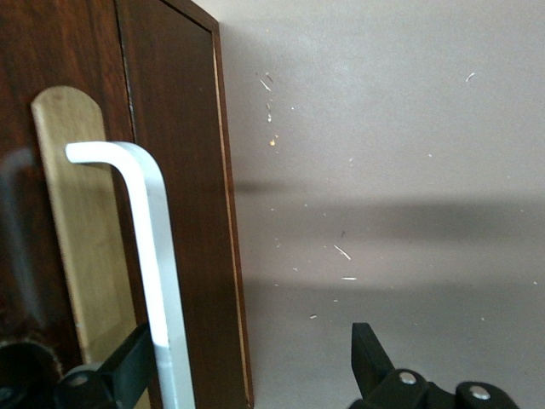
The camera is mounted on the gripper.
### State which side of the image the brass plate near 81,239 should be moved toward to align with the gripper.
right

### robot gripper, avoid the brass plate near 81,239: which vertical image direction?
down

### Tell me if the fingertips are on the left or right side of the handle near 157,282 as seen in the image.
right

